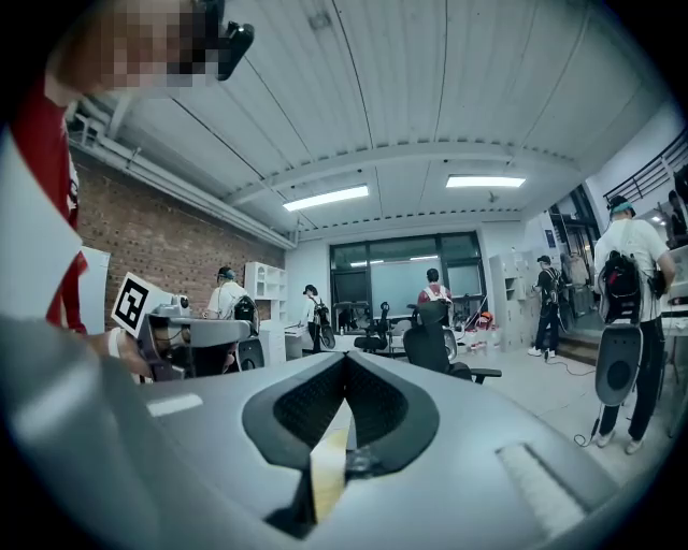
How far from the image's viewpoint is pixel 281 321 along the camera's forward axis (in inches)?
126.54

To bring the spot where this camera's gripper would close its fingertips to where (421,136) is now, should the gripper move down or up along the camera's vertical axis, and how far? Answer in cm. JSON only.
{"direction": "up", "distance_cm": 153.1}

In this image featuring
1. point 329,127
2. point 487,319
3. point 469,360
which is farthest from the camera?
point 487,319

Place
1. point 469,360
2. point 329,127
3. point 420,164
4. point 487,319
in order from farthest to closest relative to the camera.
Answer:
point 487,319, point 469,360, point 420,164, point 329,127

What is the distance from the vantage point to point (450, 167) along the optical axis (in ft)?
5.777

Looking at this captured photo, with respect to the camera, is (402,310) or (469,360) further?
(402,310)

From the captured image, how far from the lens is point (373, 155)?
157.7cm

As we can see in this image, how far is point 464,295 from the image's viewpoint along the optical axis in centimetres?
300.9

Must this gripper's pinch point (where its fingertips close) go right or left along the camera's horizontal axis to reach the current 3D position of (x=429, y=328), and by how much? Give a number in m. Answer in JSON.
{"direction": "right", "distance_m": 0.577}

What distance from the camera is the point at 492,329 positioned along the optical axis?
224.8 cm

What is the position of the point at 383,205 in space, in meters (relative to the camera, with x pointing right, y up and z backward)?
(0.667, 1.229, -2.845)

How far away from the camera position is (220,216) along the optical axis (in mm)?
2027

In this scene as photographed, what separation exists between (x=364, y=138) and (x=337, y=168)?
0.458 meters

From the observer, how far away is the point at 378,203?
277.9 cm

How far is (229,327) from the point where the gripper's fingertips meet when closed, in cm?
14.9

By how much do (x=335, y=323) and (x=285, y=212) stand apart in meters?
2.666

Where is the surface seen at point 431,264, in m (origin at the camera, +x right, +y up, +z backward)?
(1.879, 0.158, -3.372)

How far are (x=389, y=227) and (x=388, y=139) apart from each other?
6.454ft

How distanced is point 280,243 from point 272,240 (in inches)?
11.03

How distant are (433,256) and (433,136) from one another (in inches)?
99.62

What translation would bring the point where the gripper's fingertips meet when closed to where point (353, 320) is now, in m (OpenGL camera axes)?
(0.143, -1.068, -3.514)

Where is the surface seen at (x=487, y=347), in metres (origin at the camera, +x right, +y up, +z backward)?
(2.499, -1.351, -2.197)

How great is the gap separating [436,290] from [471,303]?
1.707m

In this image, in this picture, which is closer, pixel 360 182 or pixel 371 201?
pixel 360 182

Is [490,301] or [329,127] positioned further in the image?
[490,301]

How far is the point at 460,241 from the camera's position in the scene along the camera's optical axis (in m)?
3.240

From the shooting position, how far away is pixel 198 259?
5.971ft
